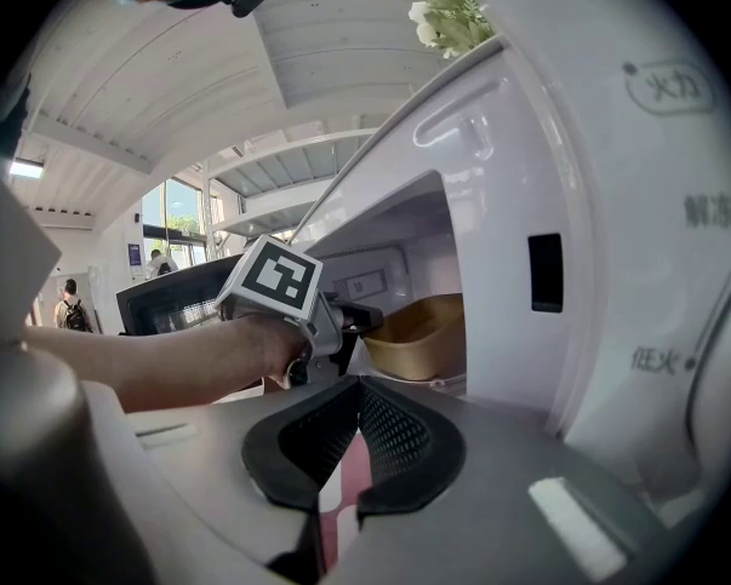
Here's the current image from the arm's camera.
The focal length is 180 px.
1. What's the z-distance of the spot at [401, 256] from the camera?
About 416 millimetres.
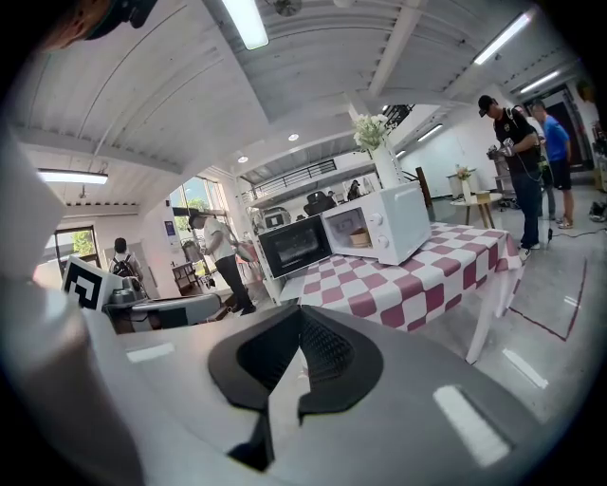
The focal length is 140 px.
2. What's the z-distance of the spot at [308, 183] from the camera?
About 1570 millimetres.
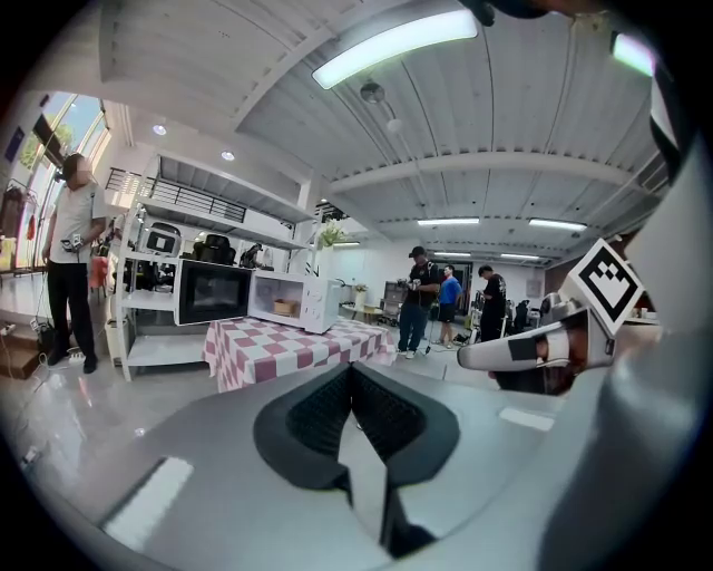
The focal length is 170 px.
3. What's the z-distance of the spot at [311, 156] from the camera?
About 2210 millimetres.
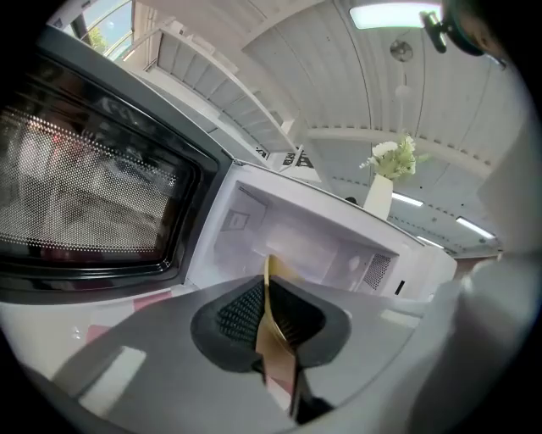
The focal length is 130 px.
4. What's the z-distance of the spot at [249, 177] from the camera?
About 192 millimetres.
